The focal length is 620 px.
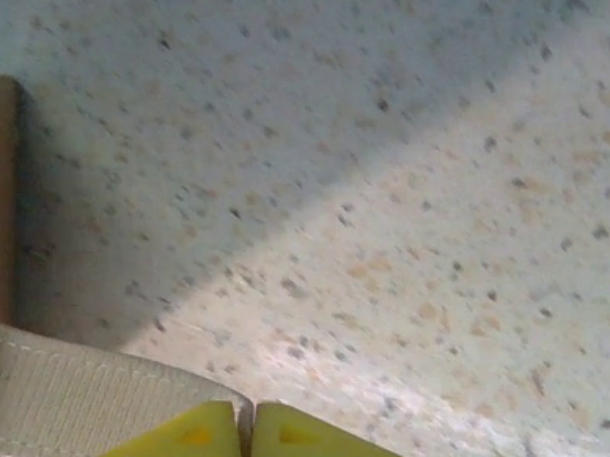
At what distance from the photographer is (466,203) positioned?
0.124m

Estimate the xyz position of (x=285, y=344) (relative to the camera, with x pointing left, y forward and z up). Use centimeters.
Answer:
(0.5, 14.1, -2.6)

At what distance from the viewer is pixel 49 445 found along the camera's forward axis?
0.120 metres

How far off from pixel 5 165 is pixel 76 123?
22mm

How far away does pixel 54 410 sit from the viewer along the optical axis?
12.0cm

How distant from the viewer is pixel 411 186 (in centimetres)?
12.7

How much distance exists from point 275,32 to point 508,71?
0.048m

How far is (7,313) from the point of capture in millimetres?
161

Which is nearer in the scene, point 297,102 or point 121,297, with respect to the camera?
point 297,102

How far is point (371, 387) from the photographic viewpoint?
0.446 ft

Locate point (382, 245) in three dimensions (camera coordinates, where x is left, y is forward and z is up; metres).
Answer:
(-0.016, 0.131, -0.004)

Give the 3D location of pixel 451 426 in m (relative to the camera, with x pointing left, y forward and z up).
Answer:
(-0.030, 0.131, -0.041)

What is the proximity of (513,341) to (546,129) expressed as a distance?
0.041 metres

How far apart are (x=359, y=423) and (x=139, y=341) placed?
0.058m

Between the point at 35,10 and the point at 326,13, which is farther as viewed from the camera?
the point at 35,10

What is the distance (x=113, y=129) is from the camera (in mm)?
149

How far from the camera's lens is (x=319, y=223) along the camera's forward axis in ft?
0.442

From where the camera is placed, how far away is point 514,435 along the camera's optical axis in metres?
0.127

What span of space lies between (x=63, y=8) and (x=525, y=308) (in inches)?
5.05

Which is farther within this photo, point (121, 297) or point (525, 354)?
point (121, 297)

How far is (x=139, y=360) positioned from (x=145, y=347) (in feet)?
0.132
